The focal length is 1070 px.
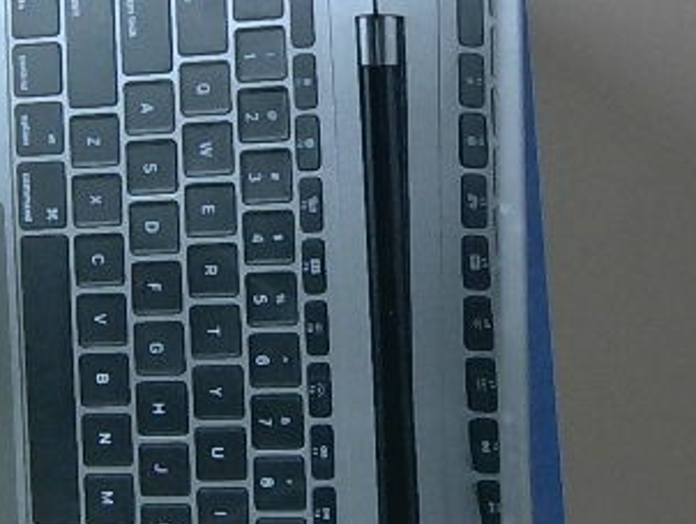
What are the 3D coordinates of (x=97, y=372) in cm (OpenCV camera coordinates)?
(-7.8, 3.5, 34.6)

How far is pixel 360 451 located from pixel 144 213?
0.326ft

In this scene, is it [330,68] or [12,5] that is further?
[12,5]

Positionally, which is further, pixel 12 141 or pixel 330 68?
pixel 12 141

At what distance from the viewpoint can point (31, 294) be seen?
0.349 m

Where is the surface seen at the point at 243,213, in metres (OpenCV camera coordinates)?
(-0.032, -0.015, 0.332)

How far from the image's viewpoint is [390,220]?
1.039 ft

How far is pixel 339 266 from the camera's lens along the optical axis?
12.78 inches

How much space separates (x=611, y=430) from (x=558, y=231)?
6.4cm

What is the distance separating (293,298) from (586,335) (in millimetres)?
91

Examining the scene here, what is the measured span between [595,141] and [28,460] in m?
0.207

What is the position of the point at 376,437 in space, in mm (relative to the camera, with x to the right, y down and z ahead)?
(9, 53, 326)

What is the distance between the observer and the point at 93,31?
341 mm

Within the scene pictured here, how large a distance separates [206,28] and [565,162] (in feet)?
0.391

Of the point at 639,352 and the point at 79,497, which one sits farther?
the point at 79,497

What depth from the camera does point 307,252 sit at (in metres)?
0.327

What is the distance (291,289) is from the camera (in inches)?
12.95

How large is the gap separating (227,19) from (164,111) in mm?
35

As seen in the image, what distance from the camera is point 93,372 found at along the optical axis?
346 mm

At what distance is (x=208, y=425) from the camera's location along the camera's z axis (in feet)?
1.111

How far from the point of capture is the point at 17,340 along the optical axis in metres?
0.352
